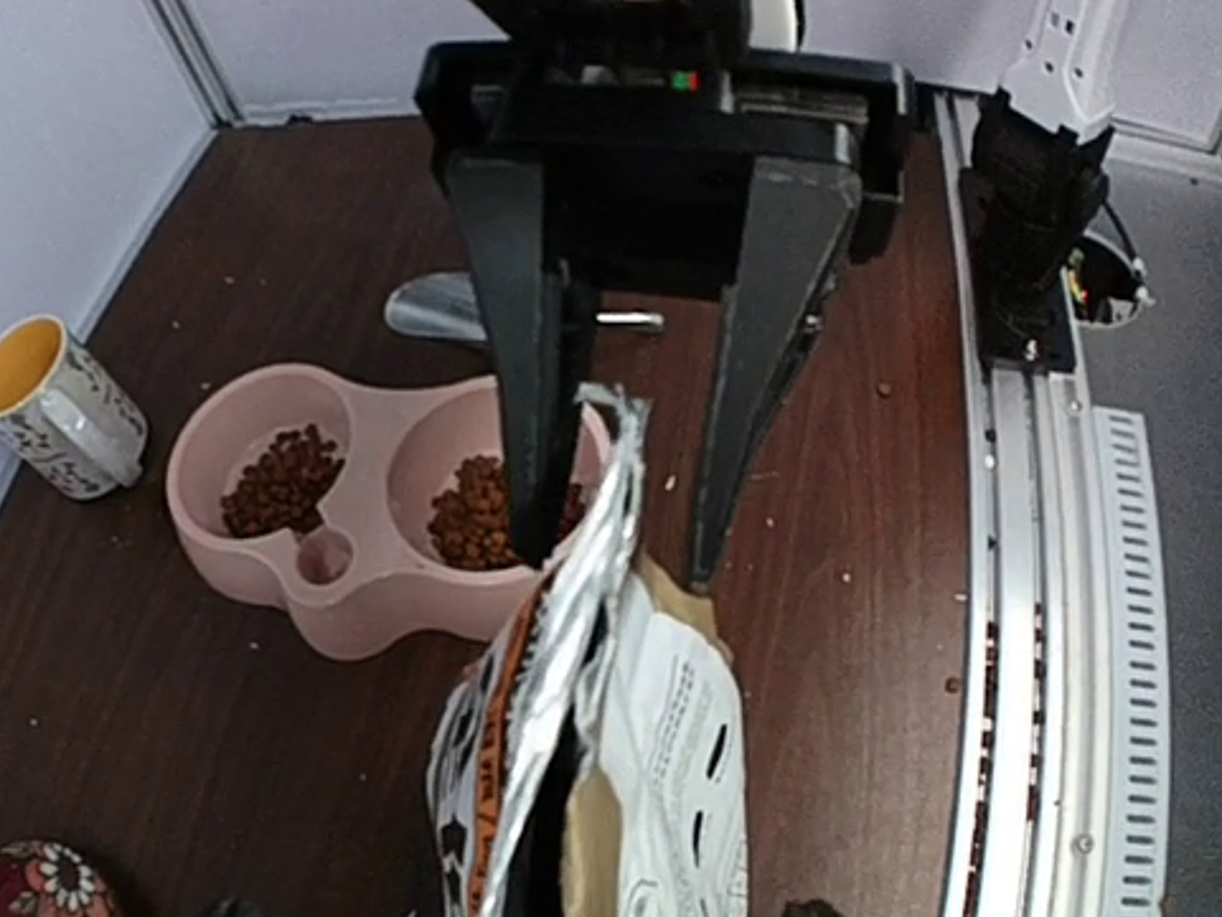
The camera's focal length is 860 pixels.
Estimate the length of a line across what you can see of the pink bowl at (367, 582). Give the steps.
Real size: about 18.0 cm
Edges: (329, 373), (372, 655)
Size in the image = sqrt((372 - 329)^2 + (655 - 373)^2) = 285 px
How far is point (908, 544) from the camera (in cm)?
45.8
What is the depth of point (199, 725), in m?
0.490
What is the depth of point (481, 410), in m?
0.517
